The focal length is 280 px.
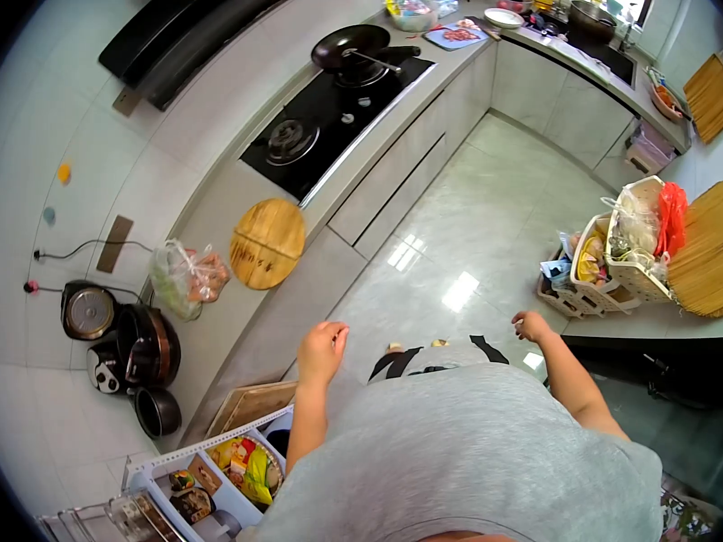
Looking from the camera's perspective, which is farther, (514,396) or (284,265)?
(284,265)

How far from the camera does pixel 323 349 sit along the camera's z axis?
0.454 meters

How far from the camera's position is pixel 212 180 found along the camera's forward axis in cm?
101.6

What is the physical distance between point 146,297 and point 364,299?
3.895 feet

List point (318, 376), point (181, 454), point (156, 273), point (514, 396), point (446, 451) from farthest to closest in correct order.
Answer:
point (156, 273) > point (181, 454) > point (318, 376) > point (514, 396) > point (446, 451)

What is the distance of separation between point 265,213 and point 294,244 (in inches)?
6.80

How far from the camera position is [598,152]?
3.347 ft

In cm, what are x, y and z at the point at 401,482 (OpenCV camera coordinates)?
(3.0, 17.3, 17.7)

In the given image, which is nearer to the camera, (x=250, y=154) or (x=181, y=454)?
(x=181, y=454)

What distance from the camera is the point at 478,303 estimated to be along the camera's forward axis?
55.28 inches

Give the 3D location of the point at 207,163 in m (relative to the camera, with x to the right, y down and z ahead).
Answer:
(-0.648, -0.445, 0.967)

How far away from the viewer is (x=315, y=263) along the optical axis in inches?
39.86

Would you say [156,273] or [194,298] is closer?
[194,298]

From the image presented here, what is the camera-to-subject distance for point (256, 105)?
38.60 inches

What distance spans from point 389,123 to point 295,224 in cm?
46.5

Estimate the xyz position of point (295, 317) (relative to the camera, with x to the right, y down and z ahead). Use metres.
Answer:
(-0.281, 0.197, 1.145)

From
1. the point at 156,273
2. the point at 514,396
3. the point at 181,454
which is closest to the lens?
the point at 514,396

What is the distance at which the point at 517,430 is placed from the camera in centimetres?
19.2

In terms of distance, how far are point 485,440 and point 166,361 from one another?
1.044 meters

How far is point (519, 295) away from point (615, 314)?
0.598m

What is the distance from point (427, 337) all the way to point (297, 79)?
1.418m

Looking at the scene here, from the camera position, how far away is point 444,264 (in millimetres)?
1496

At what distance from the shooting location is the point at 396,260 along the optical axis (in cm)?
157.4
